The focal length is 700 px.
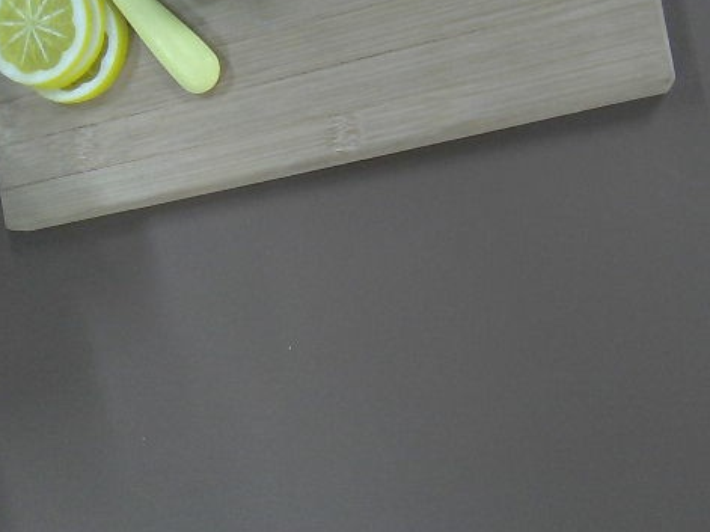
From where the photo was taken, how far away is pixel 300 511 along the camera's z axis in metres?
0.341

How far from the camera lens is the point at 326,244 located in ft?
1.114

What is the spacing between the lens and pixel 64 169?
361 millimetres

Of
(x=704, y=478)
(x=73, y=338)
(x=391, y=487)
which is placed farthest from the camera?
(x=73, y=338)

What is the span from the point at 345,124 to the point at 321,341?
0.103m

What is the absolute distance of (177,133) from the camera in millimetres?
344

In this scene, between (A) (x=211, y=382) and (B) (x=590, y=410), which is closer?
(B) (x=590, y=410)

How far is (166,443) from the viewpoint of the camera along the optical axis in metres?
0.361

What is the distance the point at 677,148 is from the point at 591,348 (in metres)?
0.095

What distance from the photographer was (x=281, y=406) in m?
0.345

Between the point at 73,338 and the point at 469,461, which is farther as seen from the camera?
the point at 73,338

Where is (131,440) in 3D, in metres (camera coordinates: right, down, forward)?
(-0.114, 0.090, 0.366)

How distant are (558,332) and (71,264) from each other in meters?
0.250

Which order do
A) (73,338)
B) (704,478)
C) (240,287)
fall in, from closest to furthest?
1. (704,478)
2. (240,287)
3. (73,338)

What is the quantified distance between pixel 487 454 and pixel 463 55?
7.09 inches

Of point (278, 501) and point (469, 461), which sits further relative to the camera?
point (278, 501)

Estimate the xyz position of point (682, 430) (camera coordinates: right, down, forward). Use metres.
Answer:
(0.142, 0.071, 0.296)

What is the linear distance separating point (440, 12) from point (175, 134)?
0.451ft

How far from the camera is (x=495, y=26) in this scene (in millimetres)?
305

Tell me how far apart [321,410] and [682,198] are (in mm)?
191

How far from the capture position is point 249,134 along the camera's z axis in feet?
1.098

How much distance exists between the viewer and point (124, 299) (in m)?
0.368

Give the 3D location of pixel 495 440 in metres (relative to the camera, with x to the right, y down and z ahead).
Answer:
(0.064, 0.080, 0.317)
